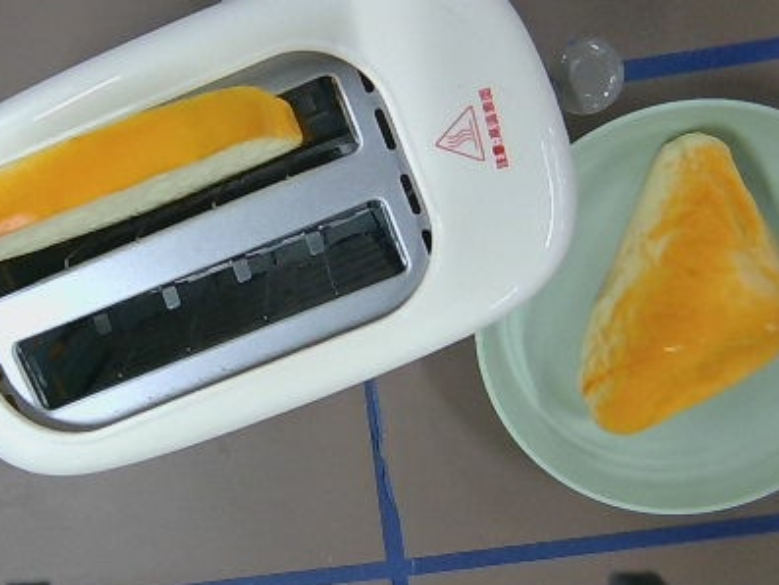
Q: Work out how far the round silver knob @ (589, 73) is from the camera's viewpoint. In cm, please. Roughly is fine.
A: about 29 cm
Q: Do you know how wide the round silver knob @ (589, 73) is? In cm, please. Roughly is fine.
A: about 2 cm
